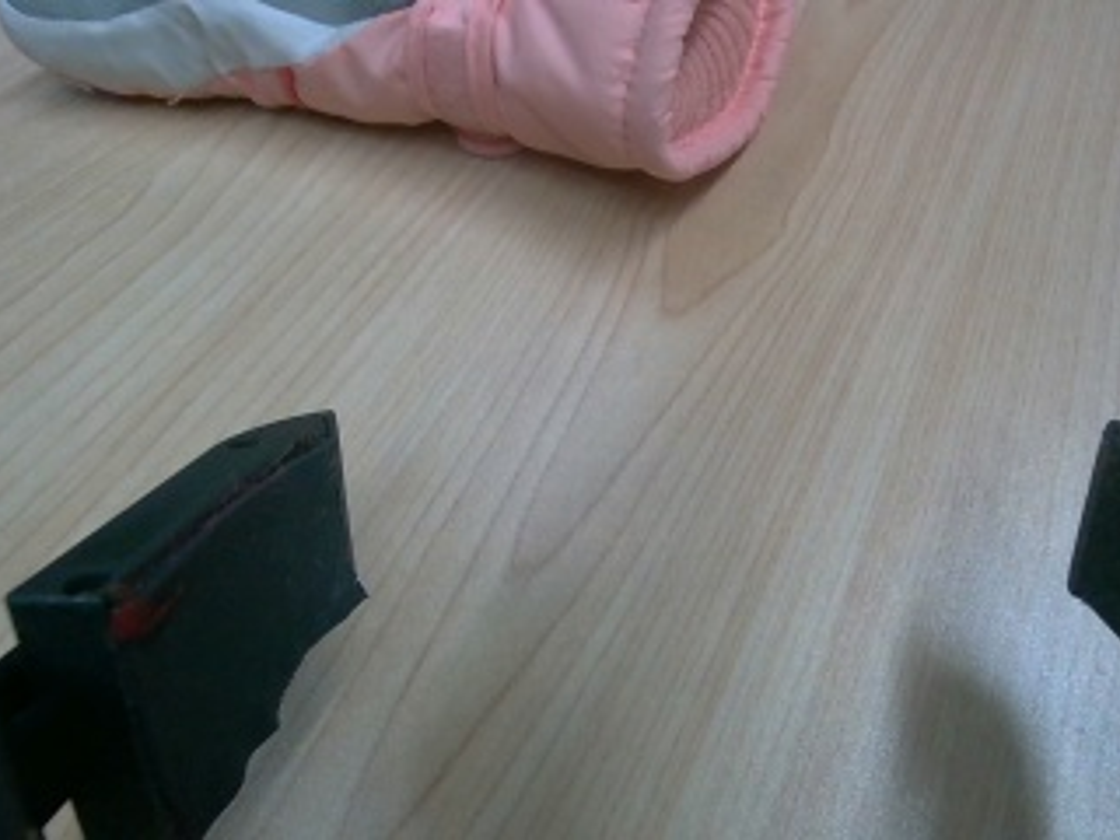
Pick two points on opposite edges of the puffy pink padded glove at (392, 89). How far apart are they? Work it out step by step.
True size ≈ 17.2 cm
Endpoints: (103, 89), (771, 89)
Apparent size = 771 - 103 = 668 px
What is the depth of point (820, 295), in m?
0.151
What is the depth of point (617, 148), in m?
0.149
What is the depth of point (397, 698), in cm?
10.8
